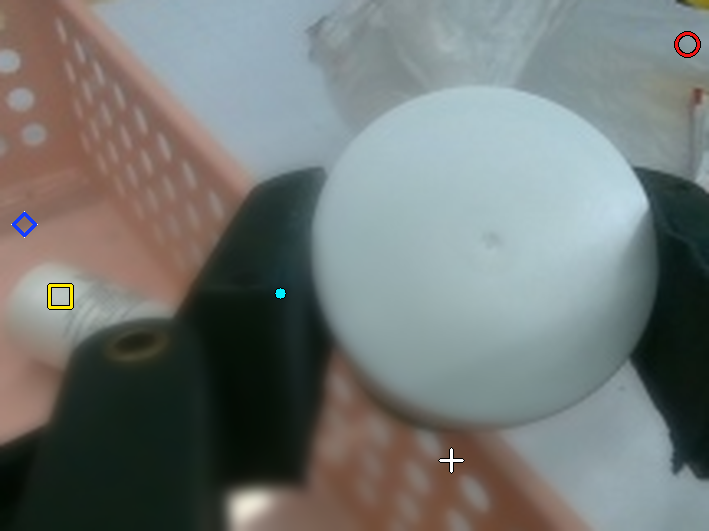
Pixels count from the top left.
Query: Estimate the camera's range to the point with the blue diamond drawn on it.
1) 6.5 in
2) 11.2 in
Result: 2
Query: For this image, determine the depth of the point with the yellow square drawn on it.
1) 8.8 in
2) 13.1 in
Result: 1
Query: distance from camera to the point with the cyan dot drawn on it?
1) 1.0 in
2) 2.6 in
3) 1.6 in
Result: 2
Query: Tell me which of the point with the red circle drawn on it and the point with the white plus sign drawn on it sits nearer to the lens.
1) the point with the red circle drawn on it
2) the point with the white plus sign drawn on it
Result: 2
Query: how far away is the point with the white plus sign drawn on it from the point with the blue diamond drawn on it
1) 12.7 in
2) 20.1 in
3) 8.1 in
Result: 3
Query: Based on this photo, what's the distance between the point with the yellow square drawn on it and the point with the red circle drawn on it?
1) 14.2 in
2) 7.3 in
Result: 1
